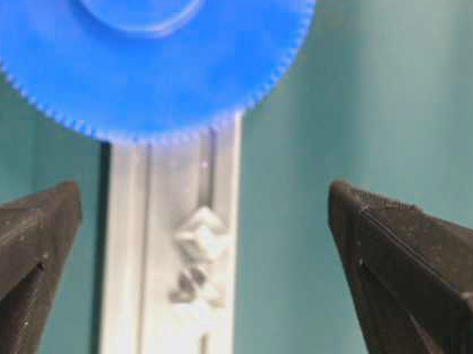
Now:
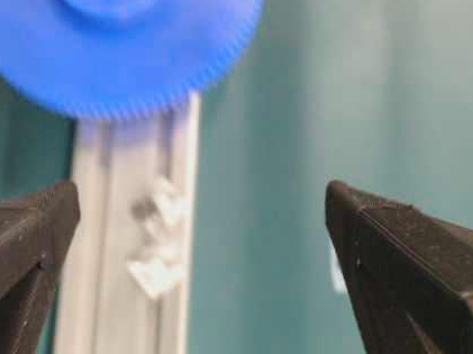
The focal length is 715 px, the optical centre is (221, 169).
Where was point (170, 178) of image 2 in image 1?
[213, 208]
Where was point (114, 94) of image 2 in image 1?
[153, 127]
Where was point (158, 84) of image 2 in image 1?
[201, 116]
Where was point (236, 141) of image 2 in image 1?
[280, 161]
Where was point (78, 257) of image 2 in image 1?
[120, 286]
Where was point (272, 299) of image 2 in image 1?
[314, 330]
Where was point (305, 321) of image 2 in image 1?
[346, 353]
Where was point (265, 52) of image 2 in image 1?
[312, 59]
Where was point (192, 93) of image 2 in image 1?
[235, 118]
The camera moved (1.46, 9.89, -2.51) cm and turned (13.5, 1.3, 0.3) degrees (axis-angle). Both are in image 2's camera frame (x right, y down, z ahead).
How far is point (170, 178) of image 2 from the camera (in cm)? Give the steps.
Same point in image 1: (213, 208)
Lens distortion: small
Without the rotation = (213, 208) rotated by (-13.5, -1.3, -0.3) degrees = (197, 383)
Parallax in y = 383 - 178 = 205 px
Pixels from centre = 383 - 169 = 214 px
Depth = (focal length * move down - pixels from centre * move ahead) / parallax = (715 * 9.89 - 214 * (-2.51)) / 205 = (7071.35 - (-537.14)) / 205 = 7608.49 / 205 = 37.1 cm
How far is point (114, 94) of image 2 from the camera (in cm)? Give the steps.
Same point in image 1: (153, 127)
Lens distortion: small
Without the rotation = (153, 127) rotated by (-13.5, -1.3, -0.3) degrees = (136, 297)
Parallax in y = 297 - 94 = 203 px
Pixels from centre = 297 - 169 = 128 px
Depth = (focal length * move down - pixels from centre * move ahead) / parallax = (715 * 9.89 - 128 * (-2.51)) / 203 = (7071.35 - (-321.28)) / 203 = 7392.63 / 203 = 36.4 cm
